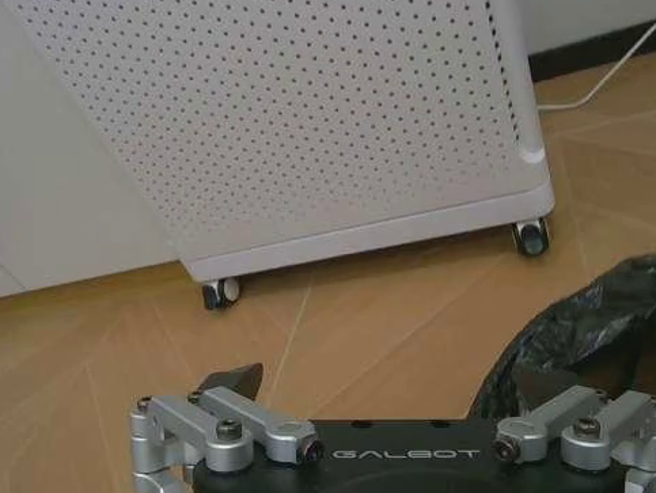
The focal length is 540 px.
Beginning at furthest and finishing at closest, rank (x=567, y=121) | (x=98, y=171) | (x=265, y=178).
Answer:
(x=567, y=121) → (x=98, y=171) → (x=265, y=178)

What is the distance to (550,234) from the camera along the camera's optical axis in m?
0.718

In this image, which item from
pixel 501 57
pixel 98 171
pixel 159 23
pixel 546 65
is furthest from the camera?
pixel 546 65

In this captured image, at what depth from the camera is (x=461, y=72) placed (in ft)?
1.850

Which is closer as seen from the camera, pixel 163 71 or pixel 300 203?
pixel 163 71

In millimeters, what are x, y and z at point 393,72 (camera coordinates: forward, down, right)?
(580, -189, 71)

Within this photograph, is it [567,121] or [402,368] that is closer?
[402,368]

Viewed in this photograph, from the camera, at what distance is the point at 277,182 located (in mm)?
708

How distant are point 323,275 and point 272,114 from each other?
30.2cm

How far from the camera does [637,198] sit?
0.701 m

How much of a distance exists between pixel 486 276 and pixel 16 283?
886 millimetres

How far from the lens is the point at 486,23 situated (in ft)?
1.731

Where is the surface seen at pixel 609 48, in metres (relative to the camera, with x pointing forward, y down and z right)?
(0.993, -0.382, 0.541)

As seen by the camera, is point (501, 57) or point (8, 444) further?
point (8, 444)

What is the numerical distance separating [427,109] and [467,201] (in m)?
0.136

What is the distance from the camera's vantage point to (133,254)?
93.7 cm

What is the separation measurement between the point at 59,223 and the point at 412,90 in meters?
0.654

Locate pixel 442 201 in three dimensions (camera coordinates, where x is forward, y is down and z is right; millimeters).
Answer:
(674, -57, 145)

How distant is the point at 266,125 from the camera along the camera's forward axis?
2.155 ft

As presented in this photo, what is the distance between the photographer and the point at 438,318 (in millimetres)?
689

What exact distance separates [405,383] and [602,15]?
2.654 feet

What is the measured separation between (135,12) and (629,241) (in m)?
0.645

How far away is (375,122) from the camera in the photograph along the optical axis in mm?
623
